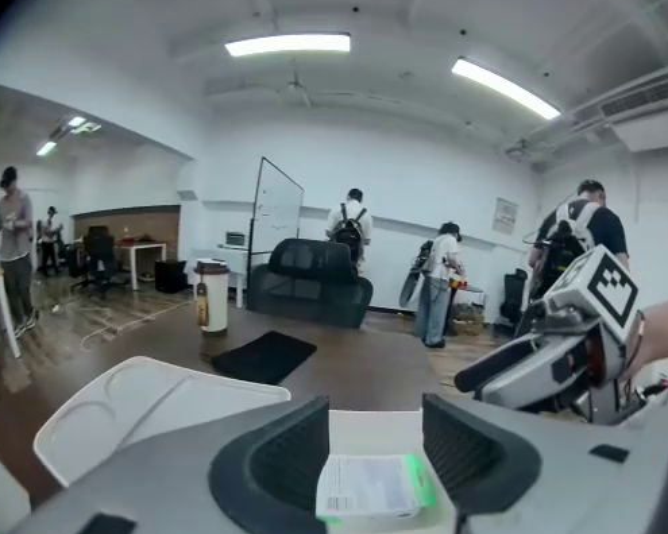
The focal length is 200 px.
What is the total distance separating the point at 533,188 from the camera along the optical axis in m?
2.440

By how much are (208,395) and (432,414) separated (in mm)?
249

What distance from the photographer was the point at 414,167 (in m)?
2.746

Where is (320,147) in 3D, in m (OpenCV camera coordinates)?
(-0.246, -1.781, 2.905)

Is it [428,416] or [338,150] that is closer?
[428,416]

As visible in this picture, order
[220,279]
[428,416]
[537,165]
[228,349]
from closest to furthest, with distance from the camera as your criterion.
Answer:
[428,416]
[228,349]
[220,279]
[537,165]

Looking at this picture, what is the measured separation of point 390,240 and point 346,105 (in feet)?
7.229

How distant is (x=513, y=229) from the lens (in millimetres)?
2558

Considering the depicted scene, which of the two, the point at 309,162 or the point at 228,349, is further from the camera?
the point at 309,162

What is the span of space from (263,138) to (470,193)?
3302 mm

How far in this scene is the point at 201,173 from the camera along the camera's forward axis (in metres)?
3.135

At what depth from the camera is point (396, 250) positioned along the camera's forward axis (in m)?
2.919

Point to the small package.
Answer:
(373,486)

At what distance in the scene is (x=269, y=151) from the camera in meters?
2.999

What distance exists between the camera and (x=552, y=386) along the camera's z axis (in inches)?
2.57

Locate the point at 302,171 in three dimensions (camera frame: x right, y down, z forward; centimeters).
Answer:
(-48.4, -140.7, 296.5)

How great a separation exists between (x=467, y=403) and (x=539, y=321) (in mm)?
157

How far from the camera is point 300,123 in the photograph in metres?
2.910
